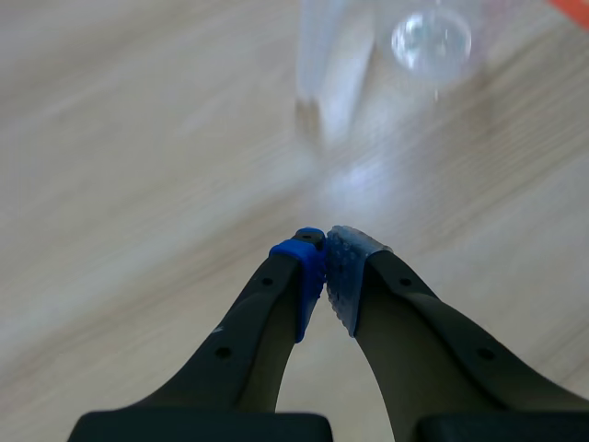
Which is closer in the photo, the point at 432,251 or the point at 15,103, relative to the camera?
the point at 432,251

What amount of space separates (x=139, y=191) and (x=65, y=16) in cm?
17.9

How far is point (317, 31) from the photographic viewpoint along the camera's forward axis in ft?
0.855

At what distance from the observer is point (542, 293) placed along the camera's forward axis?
18.9 cm

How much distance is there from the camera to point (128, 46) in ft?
0.883

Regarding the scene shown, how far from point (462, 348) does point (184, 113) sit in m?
0.228

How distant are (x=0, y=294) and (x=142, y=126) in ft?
0.434

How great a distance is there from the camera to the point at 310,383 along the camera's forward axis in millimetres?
182

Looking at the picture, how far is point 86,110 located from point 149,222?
0.342ft

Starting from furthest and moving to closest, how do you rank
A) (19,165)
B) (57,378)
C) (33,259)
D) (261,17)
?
(261,17)
(19,165)
(33,259)
(57,378)

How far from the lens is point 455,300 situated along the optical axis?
0.626 feet

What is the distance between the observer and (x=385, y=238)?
20.5 centimetres

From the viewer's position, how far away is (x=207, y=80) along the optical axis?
0.828 ft

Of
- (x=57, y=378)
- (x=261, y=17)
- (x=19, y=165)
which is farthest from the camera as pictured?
(x=261, y=17)

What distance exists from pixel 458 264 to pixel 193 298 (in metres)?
0.147

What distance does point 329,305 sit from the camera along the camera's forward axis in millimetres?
194

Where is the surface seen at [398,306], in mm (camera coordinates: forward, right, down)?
(91, 26, 20)

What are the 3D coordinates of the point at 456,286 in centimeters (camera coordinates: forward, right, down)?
(19.3, 8.5, 3.1)

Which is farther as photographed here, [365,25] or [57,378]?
[365,25]

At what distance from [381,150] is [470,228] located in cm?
7.0

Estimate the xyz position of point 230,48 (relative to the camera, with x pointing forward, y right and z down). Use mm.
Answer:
(261, -48, -131)

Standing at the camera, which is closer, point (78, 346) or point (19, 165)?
point (78, 346)

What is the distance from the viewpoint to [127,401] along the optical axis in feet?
0.609
